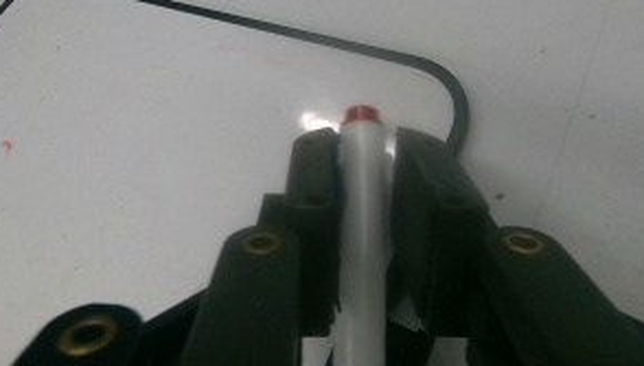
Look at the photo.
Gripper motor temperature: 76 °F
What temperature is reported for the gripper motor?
The gripper motor temperature is reported as 76 °F.
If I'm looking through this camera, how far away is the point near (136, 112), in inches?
6.1in
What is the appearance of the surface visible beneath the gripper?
The surface is pale and smooth, with a dark line and a few small marks on it.
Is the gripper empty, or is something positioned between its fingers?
The gripper is not empty, as a slender object is positioned between its fingers.
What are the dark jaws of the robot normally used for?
Gripping and holding objects
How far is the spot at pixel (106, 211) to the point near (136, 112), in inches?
1.3in
